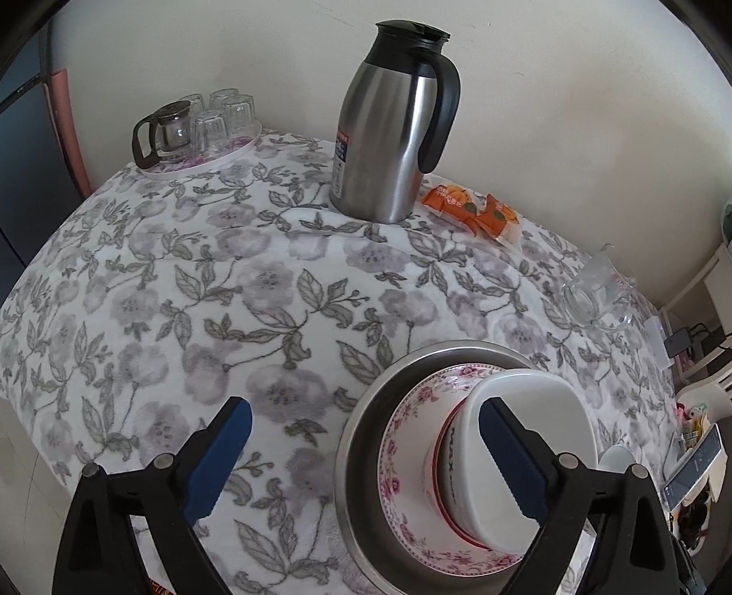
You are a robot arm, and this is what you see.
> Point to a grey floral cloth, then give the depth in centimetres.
(x=251, y=287), 30 cm
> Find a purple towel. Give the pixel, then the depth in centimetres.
not in frame
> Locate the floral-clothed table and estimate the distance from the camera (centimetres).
(x=184, y=296), 28 cm
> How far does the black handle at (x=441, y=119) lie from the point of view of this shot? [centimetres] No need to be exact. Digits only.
23
